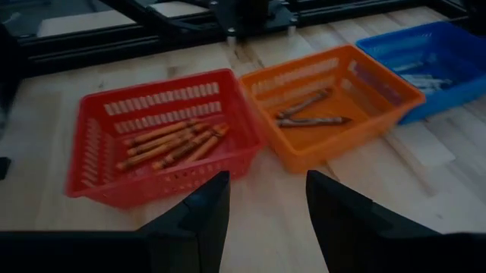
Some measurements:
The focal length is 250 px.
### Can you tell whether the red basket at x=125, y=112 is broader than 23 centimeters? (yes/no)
no

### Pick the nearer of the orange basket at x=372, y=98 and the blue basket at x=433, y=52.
orange basket

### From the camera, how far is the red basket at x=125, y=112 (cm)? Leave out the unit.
25.6

